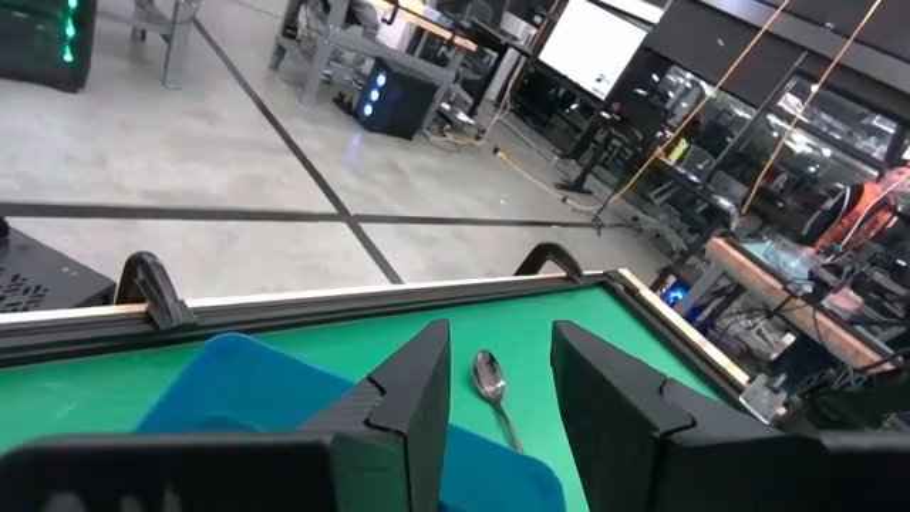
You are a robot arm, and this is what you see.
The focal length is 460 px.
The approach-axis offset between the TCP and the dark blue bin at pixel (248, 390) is 154 mm.
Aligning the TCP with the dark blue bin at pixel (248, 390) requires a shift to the left.
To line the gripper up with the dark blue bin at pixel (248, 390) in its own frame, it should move 148 mm to the left and 126 mm down.
